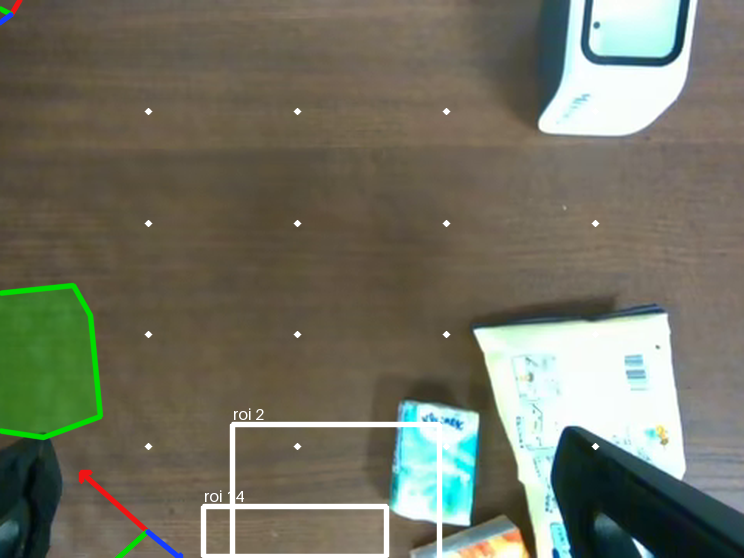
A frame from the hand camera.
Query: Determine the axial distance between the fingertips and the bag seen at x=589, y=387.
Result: ~20.9 cm.
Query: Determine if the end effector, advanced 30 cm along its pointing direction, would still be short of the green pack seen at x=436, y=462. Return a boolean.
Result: False
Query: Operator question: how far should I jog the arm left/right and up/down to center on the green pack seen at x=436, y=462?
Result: Right by 8.6 cm, down by 18.9 cm.
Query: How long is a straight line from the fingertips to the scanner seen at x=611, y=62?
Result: ~38.7 cm.
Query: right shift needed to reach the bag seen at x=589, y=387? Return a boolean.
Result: True
